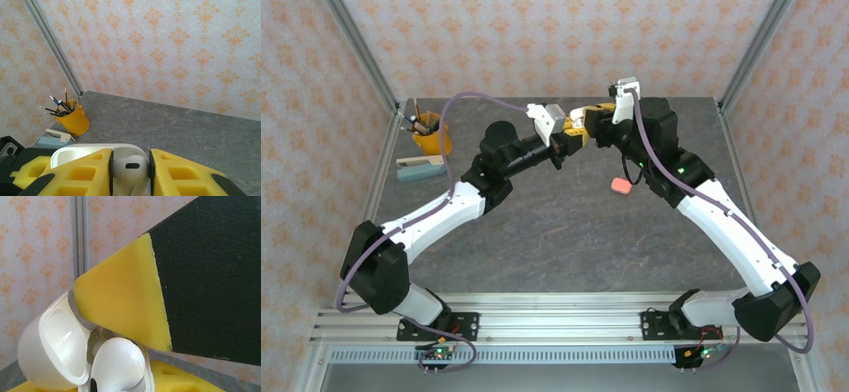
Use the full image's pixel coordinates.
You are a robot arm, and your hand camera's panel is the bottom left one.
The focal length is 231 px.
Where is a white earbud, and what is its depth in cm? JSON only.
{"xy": [117, 365], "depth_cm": 6.2}
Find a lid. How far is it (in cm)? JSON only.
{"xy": [47, 352], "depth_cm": 5.6}
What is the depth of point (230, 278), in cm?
6.1
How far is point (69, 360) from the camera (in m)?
0.063
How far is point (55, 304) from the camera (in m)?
0.074
